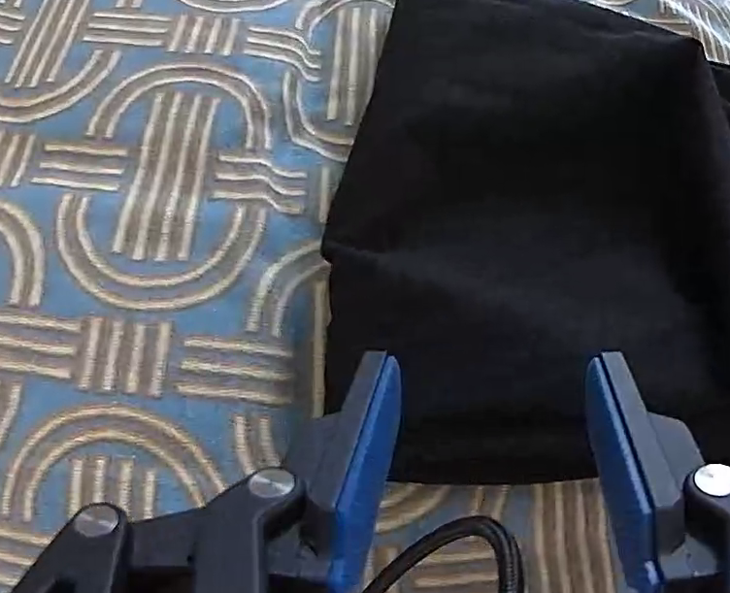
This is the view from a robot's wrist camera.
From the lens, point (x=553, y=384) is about 147 mm away.
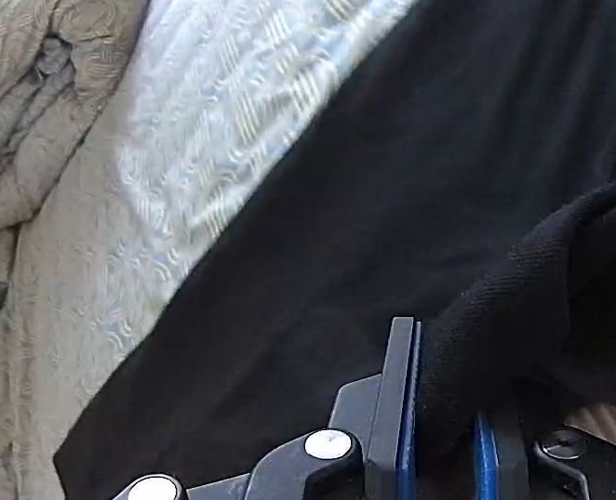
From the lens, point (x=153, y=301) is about 537 mm away.
